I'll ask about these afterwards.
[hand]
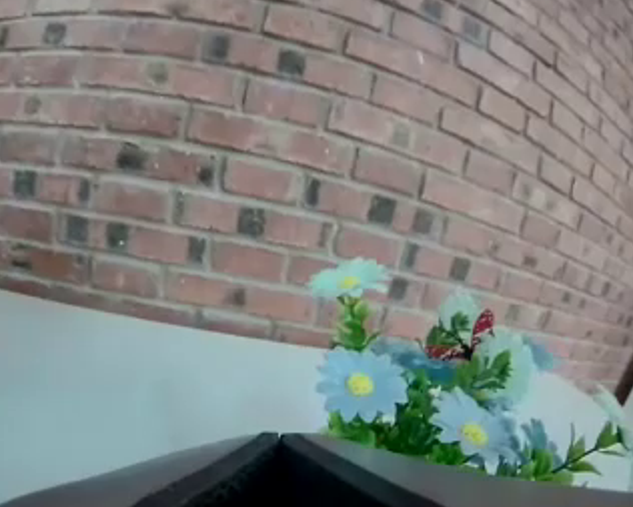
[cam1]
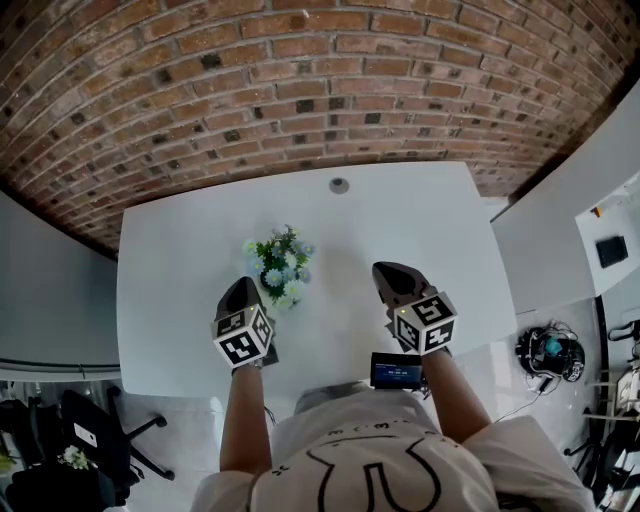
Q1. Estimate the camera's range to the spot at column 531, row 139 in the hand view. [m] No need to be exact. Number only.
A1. 0.52

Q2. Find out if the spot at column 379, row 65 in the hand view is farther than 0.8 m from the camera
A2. No

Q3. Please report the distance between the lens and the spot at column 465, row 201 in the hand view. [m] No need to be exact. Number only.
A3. 0.51

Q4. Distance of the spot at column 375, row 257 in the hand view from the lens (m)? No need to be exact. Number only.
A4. 0.49

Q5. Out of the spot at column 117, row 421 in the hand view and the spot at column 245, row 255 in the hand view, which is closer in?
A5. spot at column 117, row 421 in the hand view

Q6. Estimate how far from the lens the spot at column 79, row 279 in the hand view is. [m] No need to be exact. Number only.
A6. 0.38

